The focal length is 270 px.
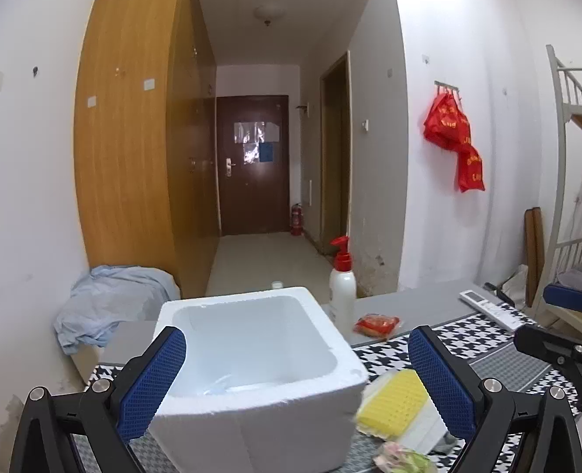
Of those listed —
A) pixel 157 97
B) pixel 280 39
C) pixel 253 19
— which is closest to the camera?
pixel 157 97

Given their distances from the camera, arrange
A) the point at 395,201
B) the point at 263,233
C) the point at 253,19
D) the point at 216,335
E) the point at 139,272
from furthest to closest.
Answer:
1. the point at 263,233
2. the point at 253,19
3. the point at 395,201
4. the point at 139,272
5. the point at 216,335

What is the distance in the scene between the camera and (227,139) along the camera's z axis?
361.3 cm

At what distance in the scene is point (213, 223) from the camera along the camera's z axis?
320.4cm

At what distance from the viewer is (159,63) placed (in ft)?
3.515

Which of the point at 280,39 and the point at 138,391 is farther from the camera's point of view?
the point at 280,39

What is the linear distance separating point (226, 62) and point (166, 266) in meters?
3.231

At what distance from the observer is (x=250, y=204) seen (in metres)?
3.920

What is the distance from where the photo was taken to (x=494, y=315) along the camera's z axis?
455 mm

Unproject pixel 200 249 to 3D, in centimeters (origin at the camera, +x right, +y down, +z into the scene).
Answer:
(-75.5, 10.7, 216.5)

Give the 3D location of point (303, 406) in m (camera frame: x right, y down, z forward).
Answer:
(0.009, 0.124, 0.168)

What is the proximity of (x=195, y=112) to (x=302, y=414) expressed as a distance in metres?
2.328

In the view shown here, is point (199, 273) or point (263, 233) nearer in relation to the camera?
point (199, 273)

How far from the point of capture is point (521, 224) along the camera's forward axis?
5.432 feet

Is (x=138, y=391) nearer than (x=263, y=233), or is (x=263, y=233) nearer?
(x=138, y=391)

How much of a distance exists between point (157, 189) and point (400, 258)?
1.411 metres

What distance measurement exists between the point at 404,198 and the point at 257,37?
2.554 metres

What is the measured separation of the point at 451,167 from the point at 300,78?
116.29 inches

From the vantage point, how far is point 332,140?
273.3cm

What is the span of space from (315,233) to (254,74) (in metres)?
2.487

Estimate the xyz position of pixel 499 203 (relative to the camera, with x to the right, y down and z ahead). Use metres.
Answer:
(1.541, -0.267, 1.547)

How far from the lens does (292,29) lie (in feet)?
7.447

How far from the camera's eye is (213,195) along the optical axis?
10.633ft
